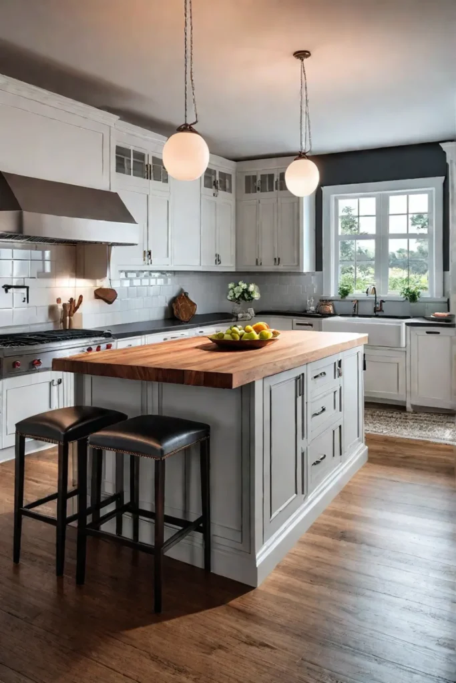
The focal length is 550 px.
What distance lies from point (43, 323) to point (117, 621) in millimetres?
3136

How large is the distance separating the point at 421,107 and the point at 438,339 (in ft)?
7.09

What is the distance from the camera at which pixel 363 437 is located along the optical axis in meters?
4.07

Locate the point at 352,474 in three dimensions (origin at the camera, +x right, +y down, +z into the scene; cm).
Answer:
(84, 90, 375)

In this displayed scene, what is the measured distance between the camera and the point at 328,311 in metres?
6.55

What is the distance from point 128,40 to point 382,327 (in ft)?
11.8

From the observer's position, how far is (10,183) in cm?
386

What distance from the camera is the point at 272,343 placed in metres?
3.25

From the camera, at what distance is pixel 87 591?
2334 millimetres

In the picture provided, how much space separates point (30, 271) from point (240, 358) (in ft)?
8.80

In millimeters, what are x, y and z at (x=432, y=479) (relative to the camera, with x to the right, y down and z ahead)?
(1361, 920, 3672)

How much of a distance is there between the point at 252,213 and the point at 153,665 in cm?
564

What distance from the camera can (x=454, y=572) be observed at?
2.48 m

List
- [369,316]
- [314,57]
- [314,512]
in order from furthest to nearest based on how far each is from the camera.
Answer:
[369,316] > [314,57] > [314,512]

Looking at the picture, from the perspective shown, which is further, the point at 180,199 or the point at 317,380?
the point at 180,199

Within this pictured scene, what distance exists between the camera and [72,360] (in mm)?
2645

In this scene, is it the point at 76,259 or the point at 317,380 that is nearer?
the point at 317,380

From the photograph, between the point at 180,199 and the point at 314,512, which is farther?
the point at 180,199

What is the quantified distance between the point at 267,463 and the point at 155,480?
0.59m

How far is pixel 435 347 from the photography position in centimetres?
550

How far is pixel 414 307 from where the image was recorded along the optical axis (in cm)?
620

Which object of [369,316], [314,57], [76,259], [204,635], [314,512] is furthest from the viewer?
[369,316]

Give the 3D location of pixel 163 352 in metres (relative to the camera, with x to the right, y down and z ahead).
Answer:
(-0.34, 0.06, 2.92)
